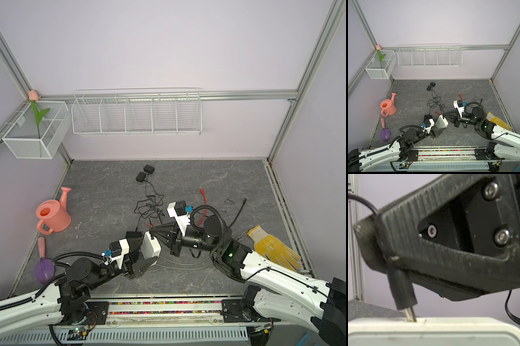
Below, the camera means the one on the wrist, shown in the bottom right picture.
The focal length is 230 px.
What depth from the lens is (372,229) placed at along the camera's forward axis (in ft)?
0.266

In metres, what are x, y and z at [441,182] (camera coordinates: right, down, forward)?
(0.003, -0.028, 0.100)

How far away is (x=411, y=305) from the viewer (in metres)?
0.083

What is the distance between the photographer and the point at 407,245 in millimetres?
82

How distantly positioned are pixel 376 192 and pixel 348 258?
25.8 centimetres

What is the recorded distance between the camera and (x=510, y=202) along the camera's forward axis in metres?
0.119

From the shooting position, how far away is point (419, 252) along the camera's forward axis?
3.34 inches

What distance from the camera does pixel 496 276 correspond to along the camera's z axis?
0.106 metres

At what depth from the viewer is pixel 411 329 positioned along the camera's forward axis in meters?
0.075

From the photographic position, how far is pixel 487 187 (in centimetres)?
11.8

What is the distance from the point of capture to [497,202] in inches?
4.54

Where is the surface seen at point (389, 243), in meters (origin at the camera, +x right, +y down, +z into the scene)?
(-0.015, -0.004, 0.078)

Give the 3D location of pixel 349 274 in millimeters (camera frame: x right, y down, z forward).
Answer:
(-339, 60, 918)

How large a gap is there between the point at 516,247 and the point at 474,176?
0.119 ft
